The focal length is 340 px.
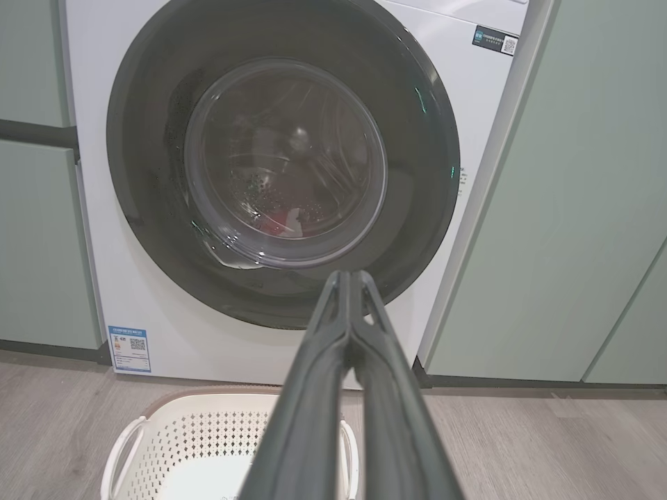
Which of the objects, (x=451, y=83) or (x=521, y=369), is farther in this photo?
(x=521, y=369)

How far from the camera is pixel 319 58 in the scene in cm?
45.7

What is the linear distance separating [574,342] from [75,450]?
3.340 ft

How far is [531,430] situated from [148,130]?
972mm

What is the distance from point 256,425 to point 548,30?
0.774m

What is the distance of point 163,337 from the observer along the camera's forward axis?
2.250 feet

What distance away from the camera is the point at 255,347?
0.701 meters

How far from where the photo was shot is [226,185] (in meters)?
0.577

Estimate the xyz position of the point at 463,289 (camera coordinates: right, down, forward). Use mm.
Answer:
(254, 78, 654)

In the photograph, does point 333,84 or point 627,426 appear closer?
point 333,84

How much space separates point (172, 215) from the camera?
1.820ft

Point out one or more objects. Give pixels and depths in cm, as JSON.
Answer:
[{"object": "washing machine door", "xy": [281, 163], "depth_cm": 55.6}]

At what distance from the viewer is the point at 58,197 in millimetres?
557

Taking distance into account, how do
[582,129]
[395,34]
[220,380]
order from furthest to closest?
[220,380]
[582,129]
[395,34]

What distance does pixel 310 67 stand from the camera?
475mm

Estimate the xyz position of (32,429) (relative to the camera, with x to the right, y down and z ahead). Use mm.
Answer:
(-548, 327, 641)

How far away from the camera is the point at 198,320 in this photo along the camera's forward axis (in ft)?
2.183

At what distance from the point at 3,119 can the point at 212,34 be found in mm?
343
